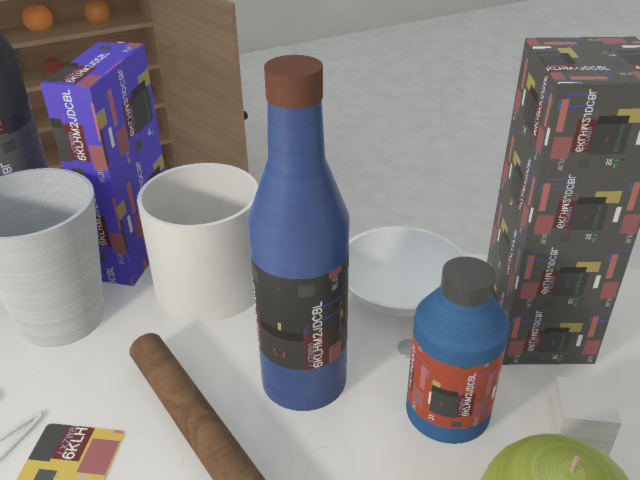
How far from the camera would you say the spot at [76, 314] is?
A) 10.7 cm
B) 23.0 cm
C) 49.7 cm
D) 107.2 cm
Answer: C
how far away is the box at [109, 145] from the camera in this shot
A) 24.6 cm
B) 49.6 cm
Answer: B
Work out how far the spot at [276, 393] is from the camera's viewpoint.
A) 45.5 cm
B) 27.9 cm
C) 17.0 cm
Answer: A
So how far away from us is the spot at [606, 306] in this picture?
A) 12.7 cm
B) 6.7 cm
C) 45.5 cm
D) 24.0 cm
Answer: C
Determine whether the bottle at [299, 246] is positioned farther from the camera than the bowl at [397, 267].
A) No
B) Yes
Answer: A
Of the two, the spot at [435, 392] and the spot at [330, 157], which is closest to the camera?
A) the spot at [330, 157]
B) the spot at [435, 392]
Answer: B
